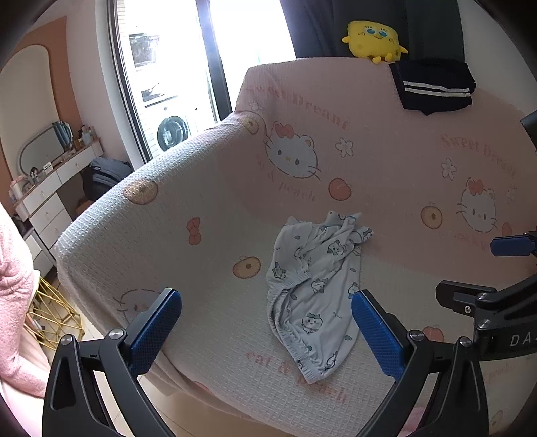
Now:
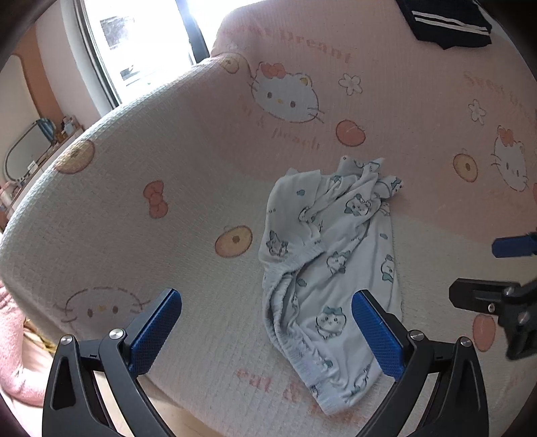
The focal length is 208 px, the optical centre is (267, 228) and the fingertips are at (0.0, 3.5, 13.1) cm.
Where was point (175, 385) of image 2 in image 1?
[200, 366]
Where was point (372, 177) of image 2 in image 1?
[349, 228]
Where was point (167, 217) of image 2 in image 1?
[200, 245]
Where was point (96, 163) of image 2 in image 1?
[158, 200]
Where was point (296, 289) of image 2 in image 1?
[289, 301]
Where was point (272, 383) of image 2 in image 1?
[270, 361]
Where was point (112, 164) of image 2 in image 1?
[168, 202]
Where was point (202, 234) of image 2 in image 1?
[224, 260]
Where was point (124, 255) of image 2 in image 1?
[167, 268]
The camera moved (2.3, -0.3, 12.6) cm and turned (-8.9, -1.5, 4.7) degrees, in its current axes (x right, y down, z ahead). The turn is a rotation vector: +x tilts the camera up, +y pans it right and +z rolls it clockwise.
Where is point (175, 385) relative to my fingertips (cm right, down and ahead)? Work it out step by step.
Same point in image 1: (200, 366)
Lens distortion: too large to triangulate
Estimated depth ≈ 17.6 cm
Right of the camera ≈ -10.9 cm
Down from the camera ≈ 18.7 cm
From the fingertips = (right, down, depth) − fingertips = (-10.9, 18.7, 17.6) − (0.0, 3.5, 13.1) = (-10.9, 15.2, 4.5) cm
If I closed now, would that point be between the fingertips? no
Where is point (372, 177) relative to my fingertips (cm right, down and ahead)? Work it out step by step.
Same point in image 1: (349, 228)
Lens distortion: too large to triangulate
Estimated depth ≈ 27.1 cm
Right of the camera ≈ 15.4 cm
Down from the camera ≈ -7.4 cm
From the fingertips = (right, down, depth) − fingertips = (15.4, -7.4, 27.1) − (0.0, 3.5, 13.1) = (15.4, -10.9, 14.0) cm
If I closed now, would that point be between the fingertips? no
